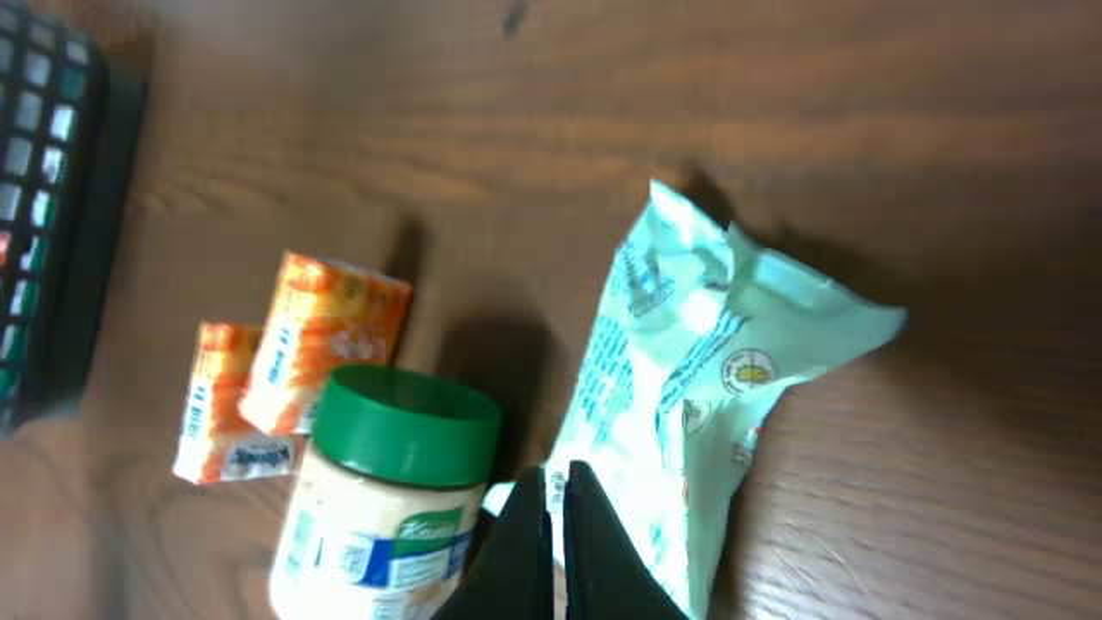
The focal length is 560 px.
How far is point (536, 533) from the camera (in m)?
0.070
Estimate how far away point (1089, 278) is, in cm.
13.2
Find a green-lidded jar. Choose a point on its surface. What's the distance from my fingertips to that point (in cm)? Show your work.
Where the fingertips would meet: at (544, 512), depth ~ 9.5 cm
Green-lidded jar: at (400, 453), depth ~ 17.5 cm
Forward = object depth - fingertip depth = 17.5 - 9.5 = 8.0 cm
Right of the fingertips ~ -4.6 cm
Down from the fingertips ~ 1.1 cm
Total distance = sqrt(forward**2 + right**2 + down**2) = sqrt(8.0**2 + (-4.6)**2 + 1.1**2) = 9.3 cm
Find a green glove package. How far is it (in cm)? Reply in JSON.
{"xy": [725, 324], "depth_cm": 14.9}
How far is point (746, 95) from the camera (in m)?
0.186
